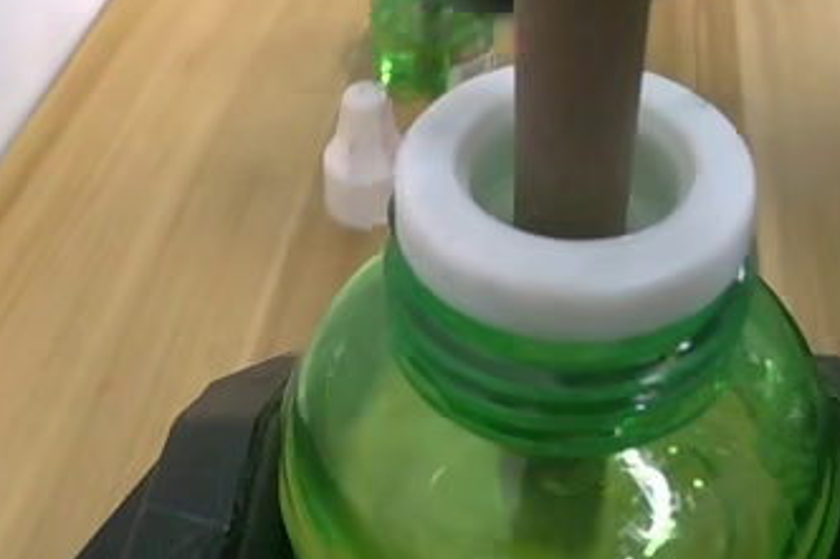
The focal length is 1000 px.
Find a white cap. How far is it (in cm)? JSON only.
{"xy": [360, 155], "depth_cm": 27.2}
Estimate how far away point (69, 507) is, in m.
0.22
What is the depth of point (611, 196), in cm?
6.5
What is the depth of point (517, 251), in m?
0.06
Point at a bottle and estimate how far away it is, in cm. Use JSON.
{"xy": [562, 461], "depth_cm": 6.5}
